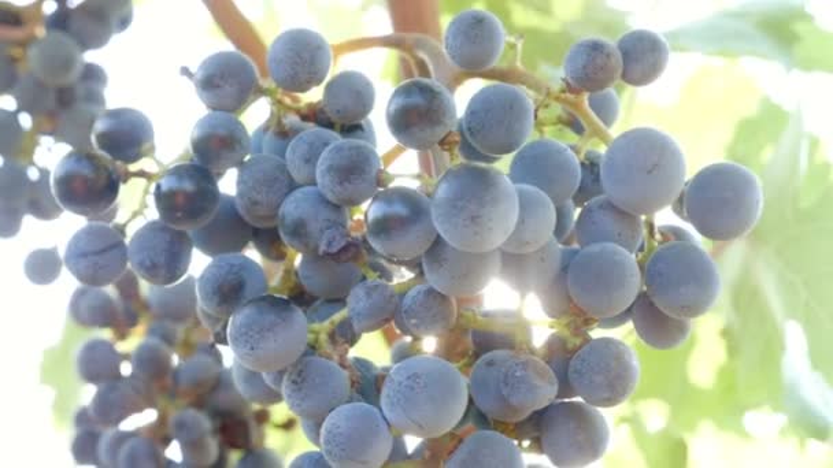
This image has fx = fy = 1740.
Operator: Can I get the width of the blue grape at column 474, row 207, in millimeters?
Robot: 14 millimeters
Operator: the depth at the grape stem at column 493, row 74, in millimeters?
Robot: 318 millimeters
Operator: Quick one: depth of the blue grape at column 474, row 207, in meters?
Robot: 0.272 meters
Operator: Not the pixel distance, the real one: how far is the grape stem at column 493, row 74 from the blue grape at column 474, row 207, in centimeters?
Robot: 5.3 centimeters
